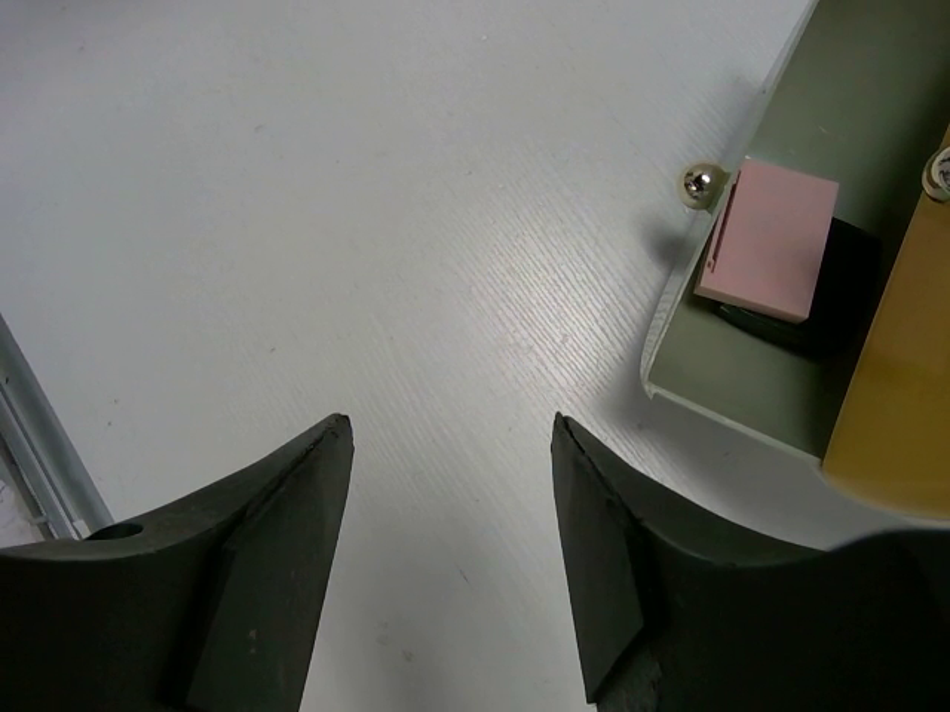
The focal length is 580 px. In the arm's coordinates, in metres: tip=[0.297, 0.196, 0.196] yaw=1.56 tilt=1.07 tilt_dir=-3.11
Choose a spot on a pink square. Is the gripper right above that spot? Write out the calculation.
Pink square: pixel (769, 233)
Spot straight below the gripper: (486, 452)
Offset right in the image ≈ 0.138 m
Offset up in the image ≈ 0.102 m
Image right, in the arm's axes = (cos(yaw), sin(yaw)) = (cos(1.56), sin(1.56)) = (0.011, 1.000)
Image up, in the arm's axes = (-sin(yaw), cos(yaw)) = (-1.000, 0.011)
Move = offset right · image right + offset up · image up = 0.138 · (0.011, 1.000) + 0.102 · (-1.000, 0.011) = (-0.100, 0.139) m
Target = tip + move = (0.297, 0.196) + (-0.100, 0.139) = (0.197, 0.335) m
Length of the move = √((-0.100)² + 0.139²) = 0.171 m
Lined up (within 0.02 m)? 0.171 ≥ 0.02, so no
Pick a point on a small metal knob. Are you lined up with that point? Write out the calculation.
Small metal knob: pixel (704, 178)
Spot straight below the gripper: (486, 452)
Offset right in the image ≈ 0.106 m
Offset up in the image ≈ 0.126 m
Image right, in the arm's axes = (cos(yaw), sin(yaw)) = (cos(1.56), sin(1.56)) = (0.011, 1.000)
Image up, in the arm's axes = (-sin(yaw), cos(yaw)) = (-1.000, 0.011)
Move = offset right · image right + offset up · image up = 0.106 · (0.011, 1.000) + 0.126 · (-1.000, 0.011) = (-0.125, 0.107) m
Target = tip + move = (0.297, 0.196) + (-0.125, 0.107) = (0.172, 0.303) m
Length of the move = √((-0.125)² + 0.107²) = 0.165 m
Lined up (within 0.02 m)? 0.165 ≥ 0.02, so no
